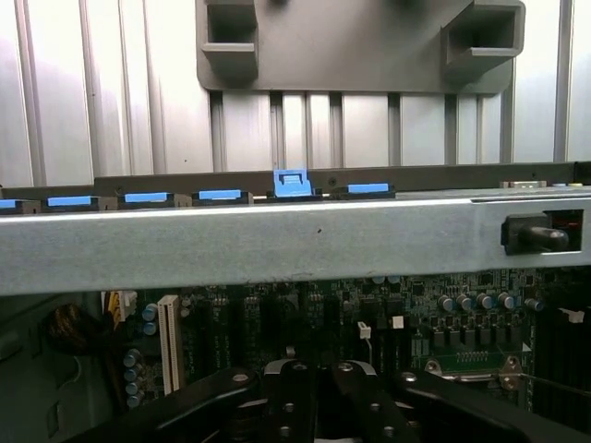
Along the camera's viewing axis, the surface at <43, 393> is seventeen centimetres out.
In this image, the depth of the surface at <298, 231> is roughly eight centimetres.
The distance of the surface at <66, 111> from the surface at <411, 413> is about twenty-six centimetres.
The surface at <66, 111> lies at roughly twenty-three centimetres from the camera.
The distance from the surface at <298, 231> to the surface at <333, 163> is eighteen centimetres.
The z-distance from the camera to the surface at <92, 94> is twenty-three centimetres.
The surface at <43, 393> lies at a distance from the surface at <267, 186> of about sixteen centimetres.
